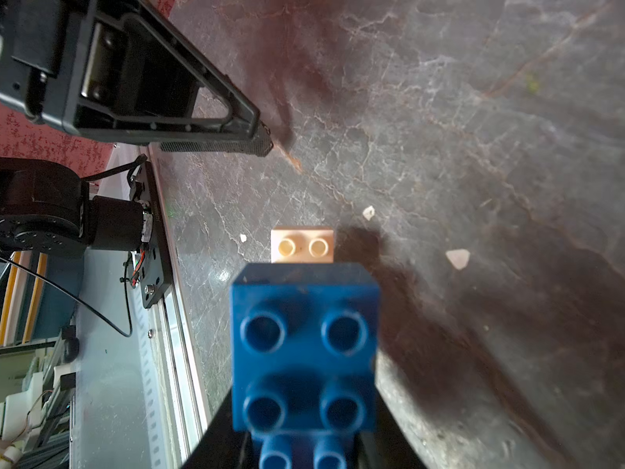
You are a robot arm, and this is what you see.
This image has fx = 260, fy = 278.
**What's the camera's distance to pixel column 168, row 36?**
11.3 centimeters

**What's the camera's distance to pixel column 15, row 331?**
49.6 centimeters

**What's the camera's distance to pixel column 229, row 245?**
23.3 centimeters

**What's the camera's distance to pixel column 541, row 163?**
10.6 centimeters

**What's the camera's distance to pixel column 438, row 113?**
13.1 centimeters

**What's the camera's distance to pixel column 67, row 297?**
55.2 centimeters

